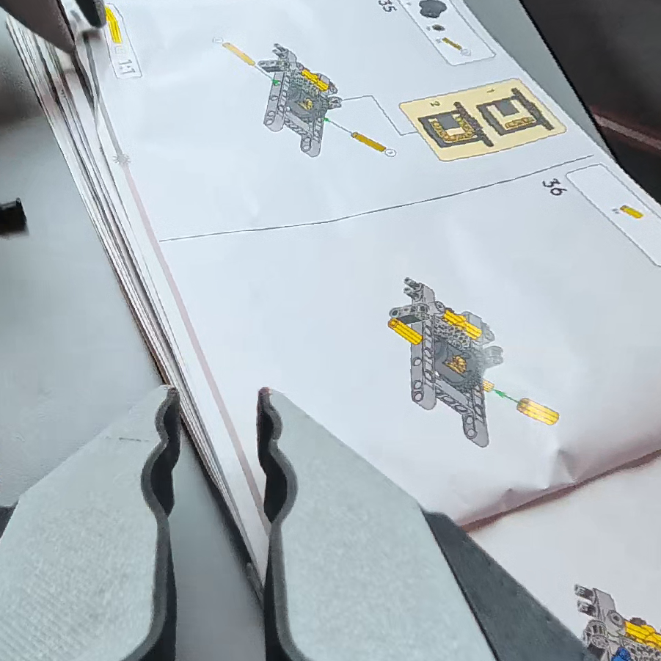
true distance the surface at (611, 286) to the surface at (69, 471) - 207 millimetres
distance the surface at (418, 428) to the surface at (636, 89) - 195 millimetres
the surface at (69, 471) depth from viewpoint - 94 millimetres
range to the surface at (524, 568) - 173 millimetres
